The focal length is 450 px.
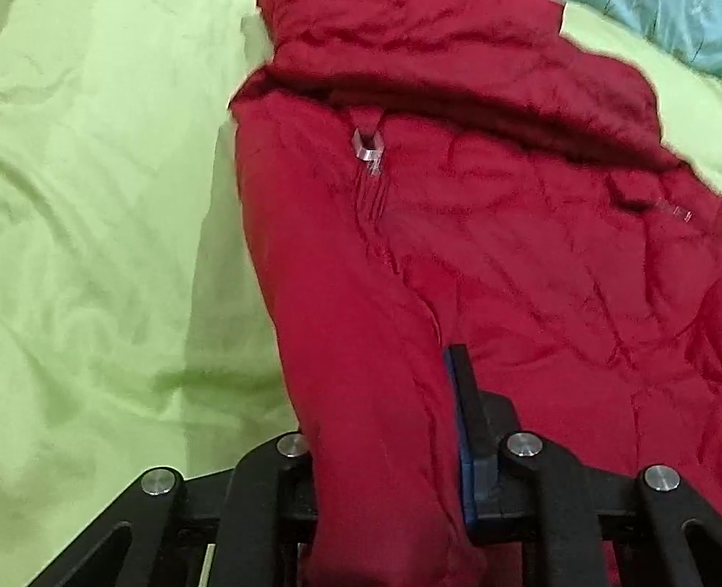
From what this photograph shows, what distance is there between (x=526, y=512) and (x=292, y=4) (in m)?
0.368

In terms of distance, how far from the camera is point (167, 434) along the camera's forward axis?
0.191 metres

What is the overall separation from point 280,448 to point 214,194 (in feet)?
0.749

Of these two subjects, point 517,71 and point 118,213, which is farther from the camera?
point 517,71

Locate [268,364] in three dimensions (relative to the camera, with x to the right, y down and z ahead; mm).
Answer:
(-46, 35, 221)

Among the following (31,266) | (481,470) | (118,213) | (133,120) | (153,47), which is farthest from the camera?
(153,47)

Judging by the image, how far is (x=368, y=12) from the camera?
0.998ft

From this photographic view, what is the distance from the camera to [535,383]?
20.2 cm

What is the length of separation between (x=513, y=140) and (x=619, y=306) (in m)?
0.156

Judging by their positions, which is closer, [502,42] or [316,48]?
[316,48]

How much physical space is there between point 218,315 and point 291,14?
0.784 ft

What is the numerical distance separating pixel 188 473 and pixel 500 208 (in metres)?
0.240

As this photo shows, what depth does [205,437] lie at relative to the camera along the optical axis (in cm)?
19.6

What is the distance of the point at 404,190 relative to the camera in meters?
0.274

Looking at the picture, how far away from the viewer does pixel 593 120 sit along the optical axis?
1.108ft

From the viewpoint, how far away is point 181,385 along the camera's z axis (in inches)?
8.09

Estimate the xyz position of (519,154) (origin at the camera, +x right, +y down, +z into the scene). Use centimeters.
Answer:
(12.2, -10.6, 32.3)

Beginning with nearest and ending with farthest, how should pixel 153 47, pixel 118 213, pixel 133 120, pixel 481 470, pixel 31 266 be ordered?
pixel 481 470, pixel 31 266, pixel 118 213, pixel 133 120, pixel 153 47

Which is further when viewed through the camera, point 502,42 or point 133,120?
point 502,42

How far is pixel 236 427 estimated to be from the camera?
7.99 inches

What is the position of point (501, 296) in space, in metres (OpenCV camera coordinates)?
(0.076, 0.002, 0.241)

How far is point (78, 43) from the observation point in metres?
0.301

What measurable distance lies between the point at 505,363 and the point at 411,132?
0.588ft
